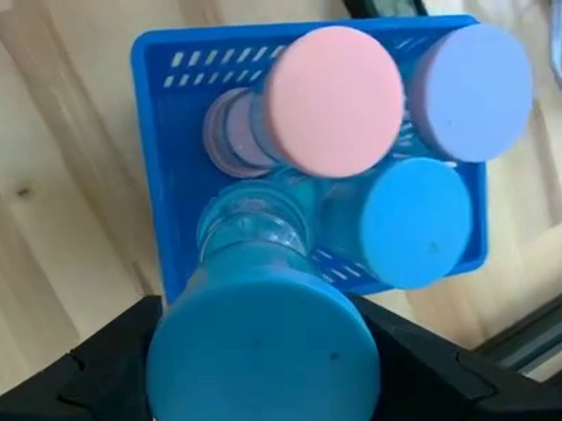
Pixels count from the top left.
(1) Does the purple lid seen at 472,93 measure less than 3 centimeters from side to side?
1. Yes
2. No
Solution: 2
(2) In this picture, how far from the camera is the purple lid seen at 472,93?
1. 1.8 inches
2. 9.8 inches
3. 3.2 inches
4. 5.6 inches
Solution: 4
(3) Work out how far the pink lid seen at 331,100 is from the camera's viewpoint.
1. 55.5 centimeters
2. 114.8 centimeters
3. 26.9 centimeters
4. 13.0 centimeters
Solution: 4
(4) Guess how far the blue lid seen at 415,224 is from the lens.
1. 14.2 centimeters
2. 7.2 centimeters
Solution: 1
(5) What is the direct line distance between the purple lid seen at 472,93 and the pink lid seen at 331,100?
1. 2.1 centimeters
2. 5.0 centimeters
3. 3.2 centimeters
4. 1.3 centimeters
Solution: 2
